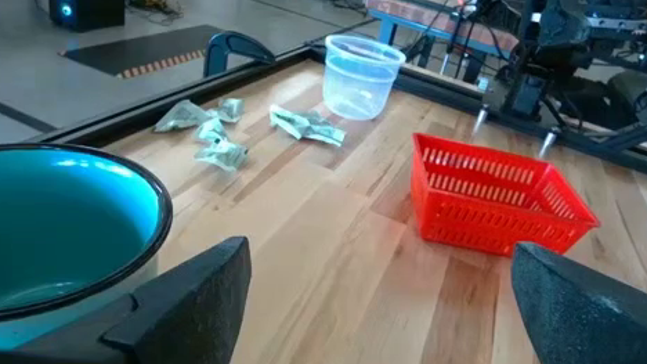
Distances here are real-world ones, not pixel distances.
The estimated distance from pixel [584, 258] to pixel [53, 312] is 1.4 ft.
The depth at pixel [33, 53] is 9.0 ft.
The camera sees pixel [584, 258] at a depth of 1.4 ft.
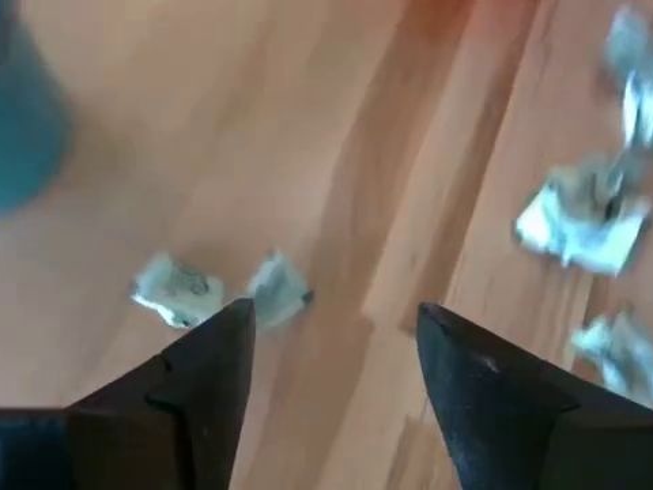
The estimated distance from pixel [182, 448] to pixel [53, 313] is 0.6 ft.
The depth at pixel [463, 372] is 0.3 ft.
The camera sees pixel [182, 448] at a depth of 0.2 ft.
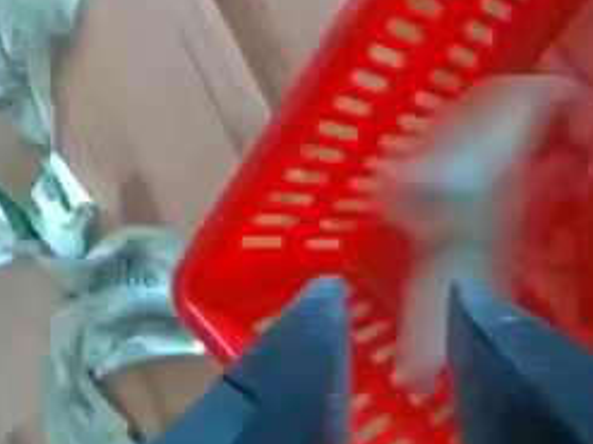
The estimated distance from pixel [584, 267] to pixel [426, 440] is 0.2 ft.
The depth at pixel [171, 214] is 0.9 ft.
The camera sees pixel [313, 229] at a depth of 0.7 ft.
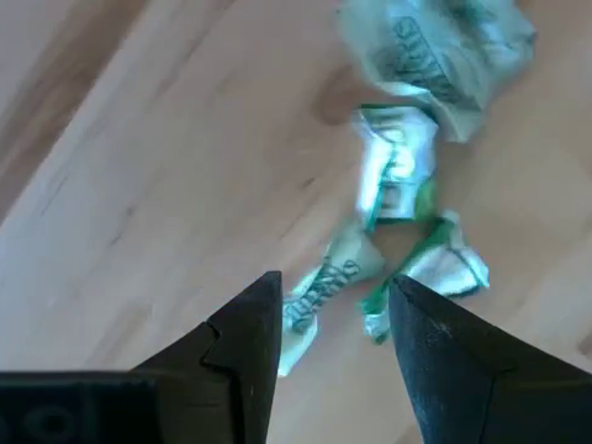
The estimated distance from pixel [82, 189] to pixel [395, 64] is 0.4 ft.
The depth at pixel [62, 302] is 0.5 ft.
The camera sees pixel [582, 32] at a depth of 0.5 ft.
